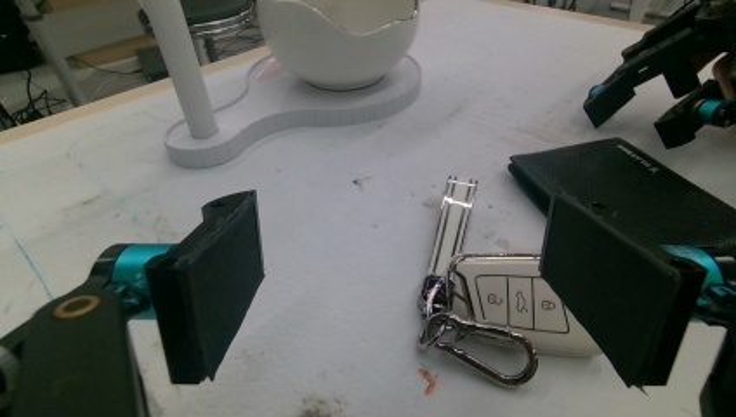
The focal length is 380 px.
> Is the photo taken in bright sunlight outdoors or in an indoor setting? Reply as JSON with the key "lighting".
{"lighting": "indoor"}
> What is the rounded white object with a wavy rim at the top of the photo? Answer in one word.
Bowl
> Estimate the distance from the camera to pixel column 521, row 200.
239 millimetres
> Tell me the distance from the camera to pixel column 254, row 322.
175 millimetres
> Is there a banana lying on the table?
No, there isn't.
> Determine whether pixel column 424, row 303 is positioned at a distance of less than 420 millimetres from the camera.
yes
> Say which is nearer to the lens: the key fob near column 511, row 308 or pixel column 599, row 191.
the key fob near column 511, row 308
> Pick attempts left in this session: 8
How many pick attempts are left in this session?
8 pick attempts
